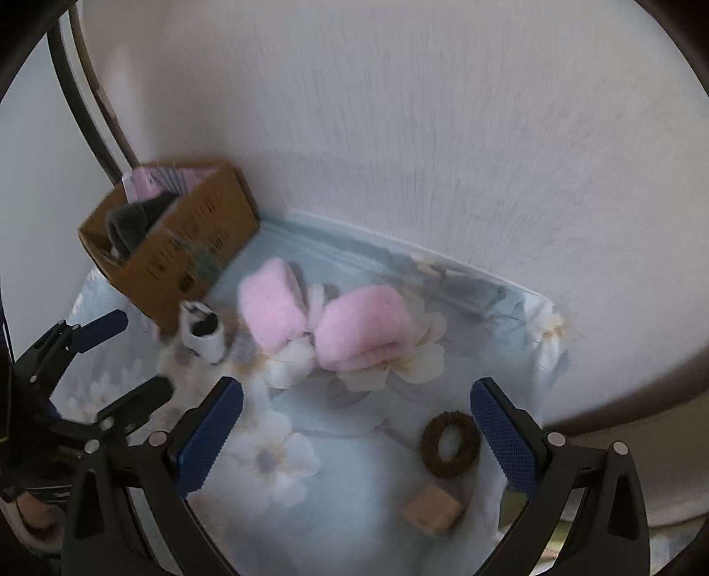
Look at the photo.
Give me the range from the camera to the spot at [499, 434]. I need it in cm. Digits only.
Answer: 7.6
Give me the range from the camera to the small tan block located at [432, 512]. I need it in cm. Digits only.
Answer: 12.9
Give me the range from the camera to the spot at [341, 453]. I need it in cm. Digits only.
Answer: 16.7
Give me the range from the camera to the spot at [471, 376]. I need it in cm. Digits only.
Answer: 18.3
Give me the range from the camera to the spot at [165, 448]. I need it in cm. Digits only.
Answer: 5.5
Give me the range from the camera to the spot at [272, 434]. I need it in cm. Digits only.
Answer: 17.8
